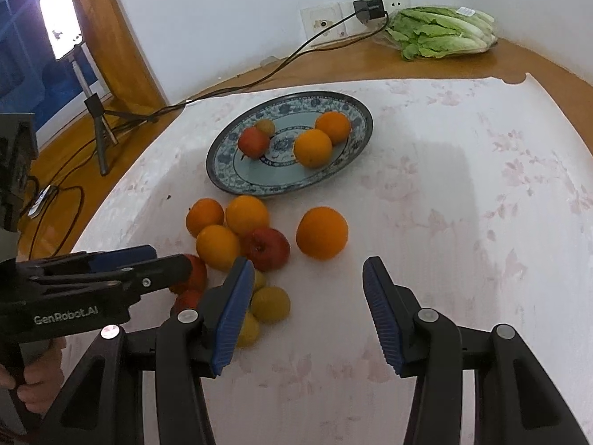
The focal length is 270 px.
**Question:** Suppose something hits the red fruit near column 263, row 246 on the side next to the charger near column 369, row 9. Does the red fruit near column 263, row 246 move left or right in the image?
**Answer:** left

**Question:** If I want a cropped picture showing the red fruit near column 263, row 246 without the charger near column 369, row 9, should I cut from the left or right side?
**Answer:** right

